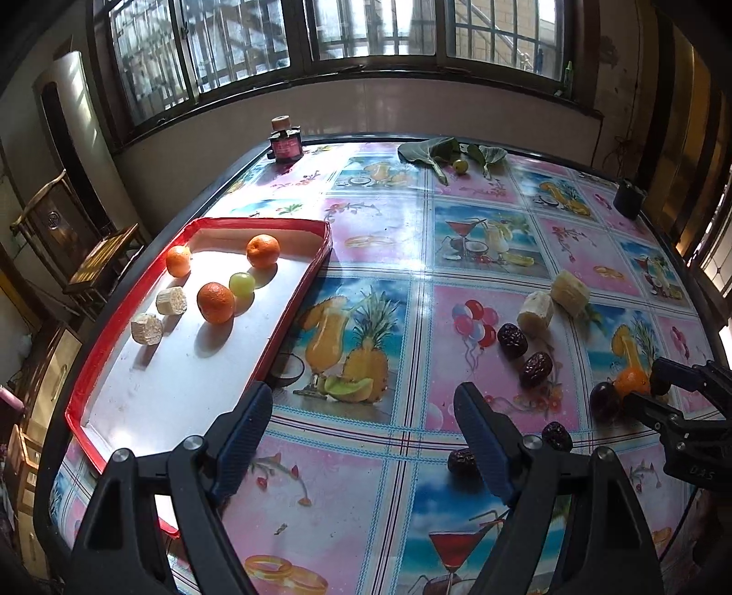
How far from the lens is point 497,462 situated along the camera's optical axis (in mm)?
69

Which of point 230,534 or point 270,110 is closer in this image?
point 230,534

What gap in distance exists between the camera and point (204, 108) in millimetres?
970

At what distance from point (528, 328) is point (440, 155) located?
34.5 cm

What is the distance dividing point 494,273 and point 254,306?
0.748ft

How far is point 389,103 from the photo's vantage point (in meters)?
0.944

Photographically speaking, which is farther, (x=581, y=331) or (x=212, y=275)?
(x=212, y=275)

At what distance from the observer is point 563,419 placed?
0.158 meters

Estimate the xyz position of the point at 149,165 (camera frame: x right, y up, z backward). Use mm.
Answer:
(-1291, 871, -1173)

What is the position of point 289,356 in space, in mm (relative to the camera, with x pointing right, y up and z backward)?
(-58, -37, -214)

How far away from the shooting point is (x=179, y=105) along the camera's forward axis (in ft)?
3.321

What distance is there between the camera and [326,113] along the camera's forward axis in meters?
1.005

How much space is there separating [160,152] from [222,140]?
45.7cm

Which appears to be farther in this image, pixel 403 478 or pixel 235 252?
pixel 235 252

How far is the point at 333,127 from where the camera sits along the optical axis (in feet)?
3.466

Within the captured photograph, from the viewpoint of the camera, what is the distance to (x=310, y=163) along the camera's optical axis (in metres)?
0.452

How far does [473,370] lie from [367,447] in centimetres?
9.3

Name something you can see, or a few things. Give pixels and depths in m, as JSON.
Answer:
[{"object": "shallow red-rimmed tray", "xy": [293, 298], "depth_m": 0.211}, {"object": "glossy fruit-print tablecloth", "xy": [389, 238], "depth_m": 0.292}]
